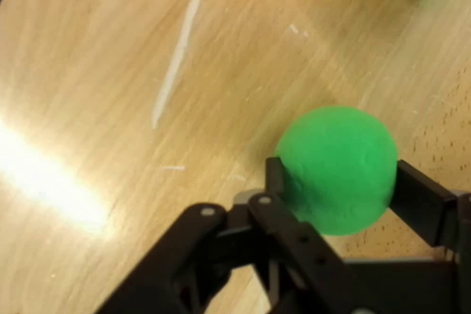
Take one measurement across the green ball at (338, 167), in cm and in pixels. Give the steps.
Physical size ≈ 5.9 cm
Edge pixels: (327, 106), (350, 233)
Size in pixels = sqrt((350 - 327)^2 + (233 - 106)^2) = 129 px
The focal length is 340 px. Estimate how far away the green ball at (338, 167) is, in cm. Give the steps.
Depth = focal length * physical size / size in pixels = 340 * 5.9 / 129 = 15.6 cm
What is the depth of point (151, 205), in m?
0.17
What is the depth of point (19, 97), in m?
0.15
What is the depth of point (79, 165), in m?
0.16
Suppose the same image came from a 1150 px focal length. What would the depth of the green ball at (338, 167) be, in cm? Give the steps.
Depth = focal length * physical size / size in pixels = 1150 * 5.9 / 129 = 52.6 cm
